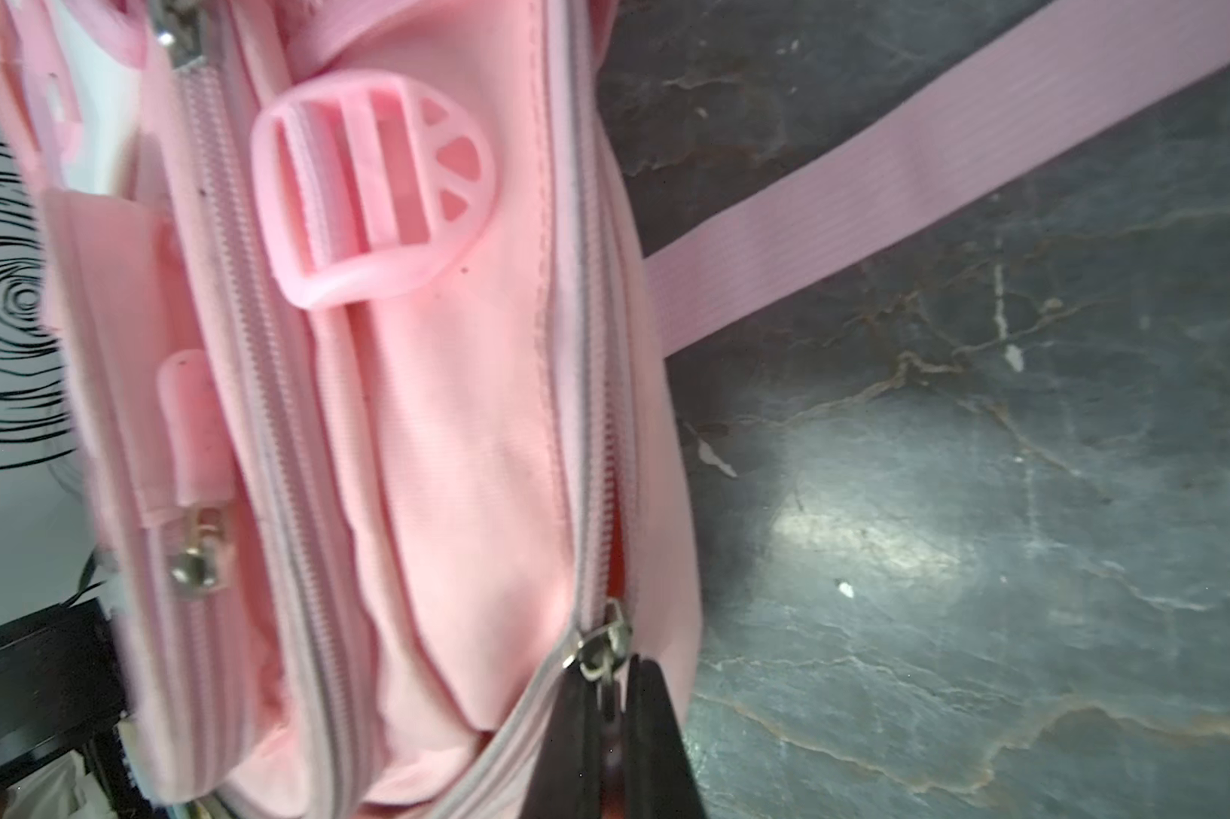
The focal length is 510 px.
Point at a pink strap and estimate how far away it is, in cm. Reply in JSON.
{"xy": [1169, 16], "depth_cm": 9.8}
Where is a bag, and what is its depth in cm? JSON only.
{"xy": [355, 295], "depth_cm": 8.5}
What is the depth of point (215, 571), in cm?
10.0
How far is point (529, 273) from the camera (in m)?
0.086
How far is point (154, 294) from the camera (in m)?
0.104
